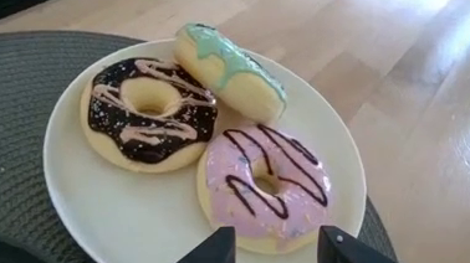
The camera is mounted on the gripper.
**Imagine someone sliding the round white plate seen at 119,228 over to the green-iced long donut seen at 231,72. Right or left, in the image?**
right

**would the gripper's fingertips end up short of the green-iced long donut seen at 231,72 after going 30 cm forward? Reply YES or NO.**
NO

**To get the round white plate seen at 119,228 to the green-iced long donut seen at 231,72, which way does it have to go in the frame: down or up?**
up

